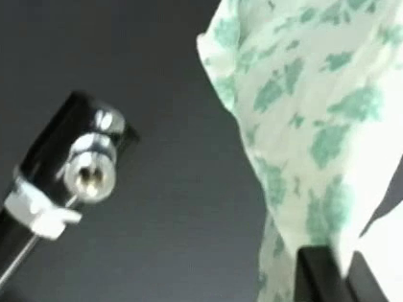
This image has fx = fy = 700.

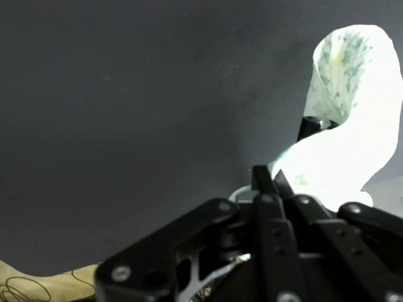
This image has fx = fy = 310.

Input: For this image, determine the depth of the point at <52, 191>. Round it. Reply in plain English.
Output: The distance between the lens and the point at <52, 191> is 21 in.
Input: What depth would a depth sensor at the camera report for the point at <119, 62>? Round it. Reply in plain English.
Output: The camera's distance to the point at <119, 62> comes out to 15 in.
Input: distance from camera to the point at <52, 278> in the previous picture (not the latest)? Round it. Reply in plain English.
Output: The distance between the lens and the point at <52, 278> in the previous picture (not the latest) is 20 in.
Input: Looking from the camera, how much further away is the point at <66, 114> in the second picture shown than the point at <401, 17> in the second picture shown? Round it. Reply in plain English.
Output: Compared with the point at <401, 17> in the second picture shown, the point at <66, 114> in the second picture shown is farther from the lens by 3 in.
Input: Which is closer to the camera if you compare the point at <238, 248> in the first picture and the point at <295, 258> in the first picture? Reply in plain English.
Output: Between the point at <295, 258> in the first picture and the point at <238, 248> in the first picture, the nearer to the camera turns out to be the point at <295, 258> in the first picture.
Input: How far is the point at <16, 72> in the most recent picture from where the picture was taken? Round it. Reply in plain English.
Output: Seen from the camera, the point at <16, 72> in the most recent picture lies at a depth of 16 in.
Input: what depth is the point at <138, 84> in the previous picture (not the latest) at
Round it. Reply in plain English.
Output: Seen from the camera, the point at <138, 84> in the previous picture (not the latest) lies at a depth of 17 in.
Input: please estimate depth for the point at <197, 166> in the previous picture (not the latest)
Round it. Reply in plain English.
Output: Along the camera's viewing axis, the point at <197, 166> in the previous picture (not the latest) is 18 in out.
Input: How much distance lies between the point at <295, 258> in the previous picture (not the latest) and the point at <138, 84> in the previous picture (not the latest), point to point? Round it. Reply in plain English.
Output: Going straight from the point at <295, 258> in the previous picture (not the latest) to the point at <138, 84> in the previous picture (not the latest) covers 11 in.
